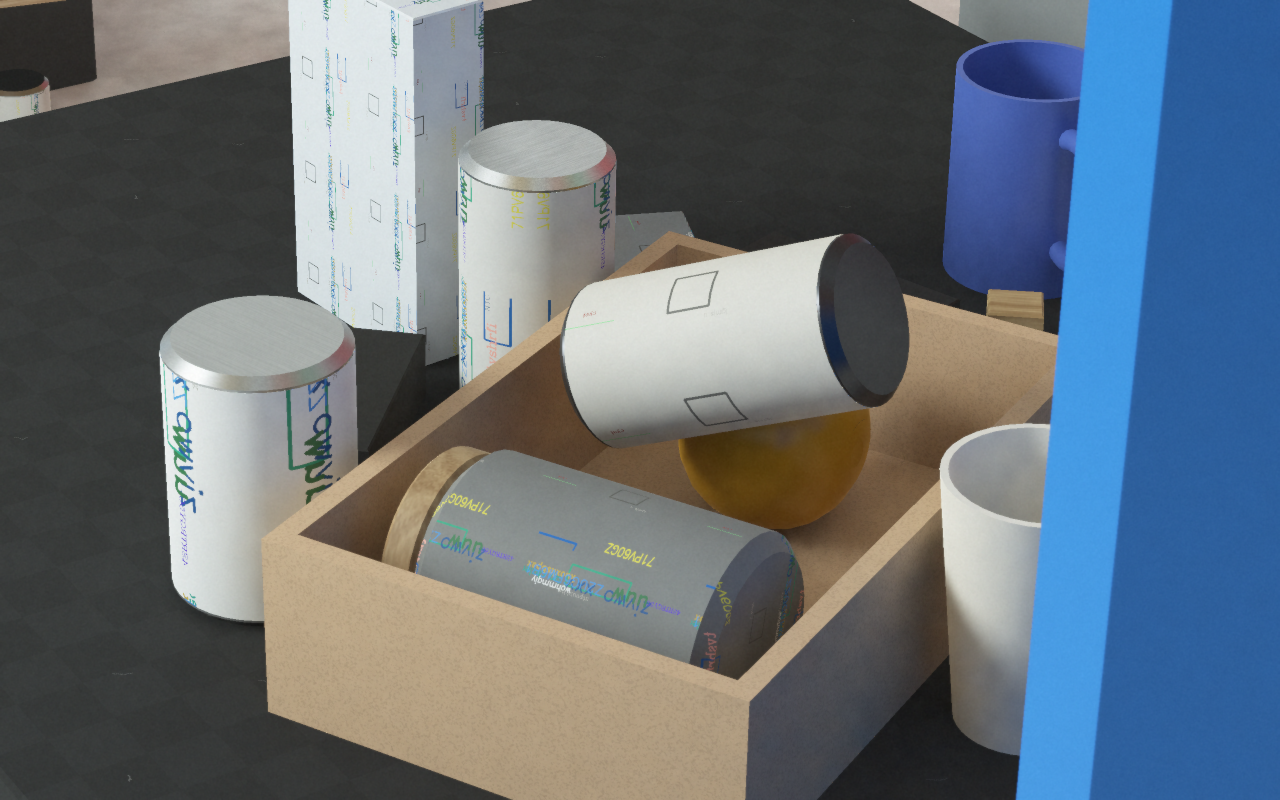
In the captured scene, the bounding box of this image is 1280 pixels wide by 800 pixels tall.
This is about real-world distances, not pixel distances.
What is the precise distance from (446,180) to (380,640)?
1.009 ft

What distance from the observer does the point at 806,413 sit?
1256 mm

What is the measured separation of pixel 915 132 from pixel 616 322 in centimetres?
47.6

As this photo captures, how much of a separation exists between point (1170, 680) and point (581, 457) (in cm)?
78.2

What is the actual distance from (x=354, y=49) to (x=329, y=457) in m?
0.245

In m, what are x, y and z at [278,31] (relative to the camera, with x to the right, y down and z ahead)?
(-0.421, -0.429, 3.885)

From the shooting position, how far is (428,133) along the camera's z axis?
4.683ft

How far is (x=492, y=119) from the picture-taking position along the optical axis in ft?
5.633

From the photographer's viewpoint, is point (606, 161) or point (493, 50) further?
point (493, 50)

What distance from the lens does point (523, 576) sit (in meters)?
1.195

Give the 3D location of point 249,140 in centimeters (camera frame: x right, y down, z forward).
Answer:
(-19.7, -13.1, 168.8)

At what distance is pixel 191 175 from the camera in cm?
165.0

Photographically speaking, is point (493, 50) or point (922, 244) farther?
point (493, 50)

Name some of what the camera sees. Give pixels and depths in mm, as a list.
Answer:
- can (529, 231): 1376 mm

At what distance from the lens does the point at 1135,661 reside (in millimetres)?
615

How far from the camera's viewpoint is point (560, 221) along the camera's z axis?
4.512ft

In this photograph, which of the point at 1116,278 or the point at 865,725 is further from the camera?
the point at 865,725

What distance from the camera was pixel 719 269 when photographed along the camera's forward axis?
1.263 m
